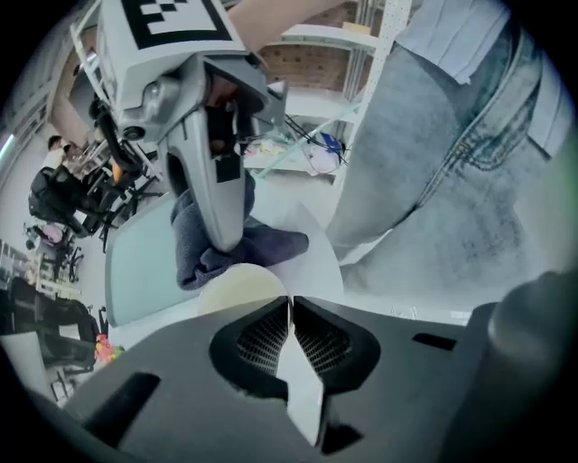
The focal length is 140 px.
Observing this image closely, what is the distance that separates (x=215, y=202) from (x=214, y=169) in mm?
20

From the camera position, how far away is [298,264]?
0.629ft

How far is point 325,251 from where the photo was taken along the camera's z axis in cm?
20.0

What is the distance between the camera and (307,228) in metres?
0.215

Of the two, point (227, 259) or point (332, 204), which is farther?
point (332, 204)

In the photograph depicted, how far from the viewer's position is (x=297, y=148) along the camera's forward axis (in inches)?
39.57

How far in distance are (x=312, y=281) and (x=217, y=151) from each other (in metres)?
0.179

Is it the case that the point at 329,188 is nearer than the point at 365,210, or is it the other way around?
the point at 365,210

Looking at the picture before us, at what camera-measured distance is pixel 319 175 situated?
1163 mm

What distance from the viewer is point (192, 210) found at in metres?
0.092

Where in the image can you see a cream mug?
(237,287)

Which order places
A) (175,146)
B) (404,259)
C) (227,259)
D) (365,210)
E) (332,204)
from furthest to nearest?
(332,204) → (365,210) → (404,259) → (227,259) → (175,146)

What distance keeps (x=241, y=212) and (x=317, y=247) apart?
5.31 inches

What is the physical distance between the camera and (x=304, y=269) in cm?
18.9

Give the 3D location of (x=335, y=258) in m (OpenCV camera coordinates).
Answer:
(0.069, 0.042, 0.196)

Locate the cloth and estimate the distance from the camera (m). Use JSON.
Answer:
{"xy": [245, 252], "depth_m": 0.128}

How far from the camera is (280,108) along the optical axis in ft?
0.352

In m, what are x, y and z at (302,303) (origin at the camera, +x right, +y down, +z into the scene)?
(0.010, 0.056, 0.097)
